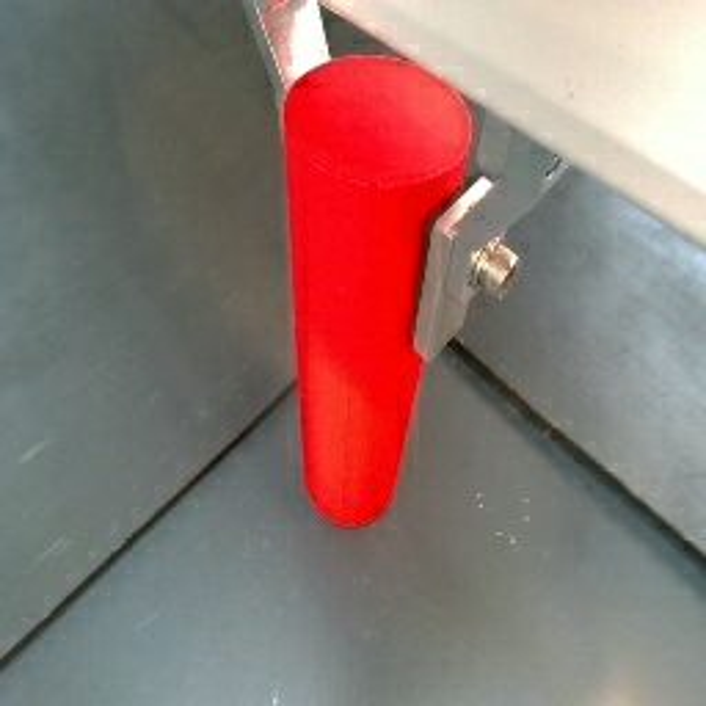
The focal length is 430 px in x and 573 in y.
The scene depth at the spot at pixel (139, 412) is 8.3 inches.
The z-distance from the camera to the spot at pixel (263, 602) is 8.0 inches.
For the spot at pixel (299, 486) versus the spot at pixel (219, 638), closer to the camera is the spot at pixel (219, 638).
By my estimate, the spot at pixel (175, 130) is 8.6 inches from the camera.
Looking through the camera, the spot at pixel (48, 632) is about 7.7 inches away.
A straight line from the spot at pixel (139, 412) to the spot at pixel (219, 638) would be 3.5 inches long.
